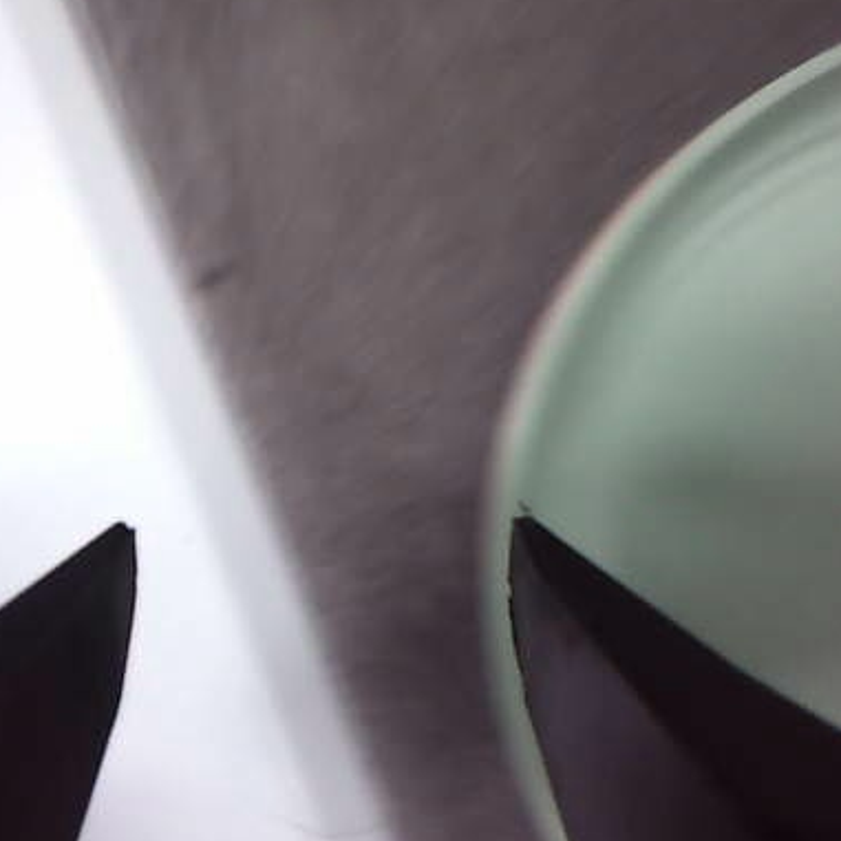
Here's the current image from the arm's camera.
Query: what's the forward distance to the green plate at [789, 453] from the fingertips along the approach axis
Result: Close to 0.084 m.
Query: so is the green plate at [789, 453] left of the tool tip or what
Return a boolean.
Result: false
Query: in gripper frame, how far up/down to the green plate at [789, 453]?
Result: Move 0.032 m down.
